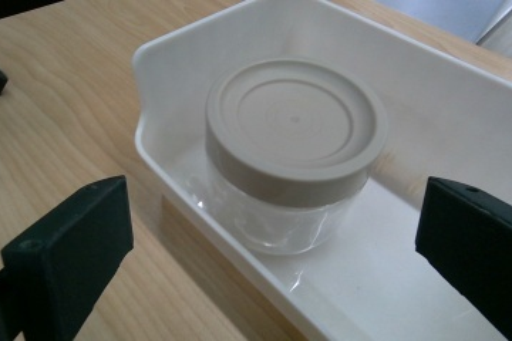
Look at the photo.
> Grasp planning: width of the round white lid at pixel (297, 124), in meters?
0.072 m.
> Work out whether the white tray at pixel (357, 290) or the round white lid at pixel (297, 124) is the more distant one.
The white tray.
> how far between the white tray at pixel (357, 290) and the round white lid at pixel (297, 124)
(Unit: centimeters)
10.4 cm.
